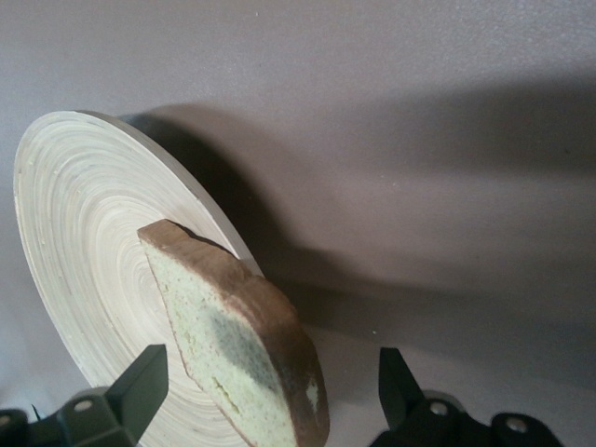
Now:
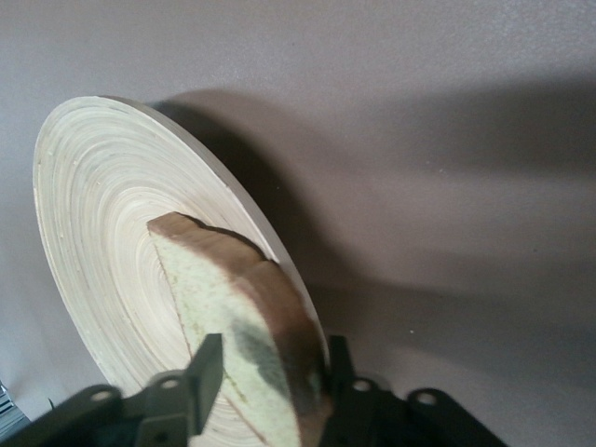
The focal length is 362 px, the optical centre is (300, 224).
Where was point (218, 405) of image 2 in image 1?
[199, 406]
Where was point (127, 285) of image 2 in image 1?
[108, 290]
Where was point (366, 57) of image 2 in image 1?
[325, 79]
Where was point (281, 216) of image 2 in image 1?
[253, 224]
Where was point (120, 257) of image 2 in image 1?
[101, 263]
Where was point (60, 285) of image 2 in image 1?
[42, 291]
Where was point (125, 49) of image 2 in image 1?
[103, 63]
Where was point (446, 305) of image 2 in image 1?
[403, 308]
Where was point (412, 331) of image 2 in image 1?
[374, 332]
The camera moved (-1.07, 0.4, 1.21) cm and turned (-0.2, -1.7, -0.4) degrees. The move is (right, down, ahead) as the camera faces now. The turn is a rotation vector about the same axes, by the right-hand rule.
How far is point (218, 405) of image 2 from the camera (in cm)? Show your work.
Same point in image 1: (199, 406)
Lens distortion: small
With the camera's turn undone = (199, 406) rotated by (0.2, 1.7, 0.4) degrees = (209, 402)
Disparity in x = 209 - 218 = -9 px, too small to triangulate
Depth ≈ 28.6 cm
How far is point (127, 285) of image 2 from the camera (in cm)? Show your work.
Same point in image 1: (108, 290)
Lens distortion: small
With the camera's turn undone = (108, 290) rotated by (0.2, 1.7, 0.4) degrees = (121, 286)
Disparity in x = 121 - 127 = -6 px, too small to triangulate
Depth ≈ 31.7 cm
